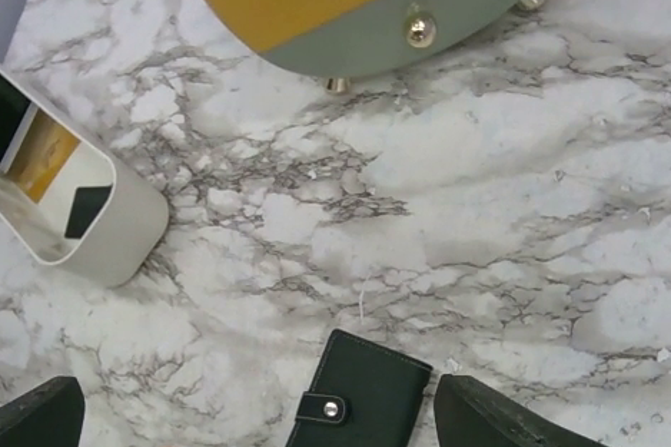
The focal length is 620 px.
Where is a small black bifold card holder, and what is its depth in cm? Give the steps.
Position in the image: (361, 401)
Edge pixels: (301, 402), (408, 442)
Size in pixels = √((408 - 301)² + (442 - 402)²) = 114 px
Real size ≈ 7.8 cm
Distance from the camera = focal length × real size / size in pixels = 620 × 7.8 / 114 = 42.4 cm
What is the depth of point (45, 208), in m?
0.631
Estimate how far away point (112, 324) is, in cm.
55.8
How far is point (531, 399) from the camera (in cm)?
38.7
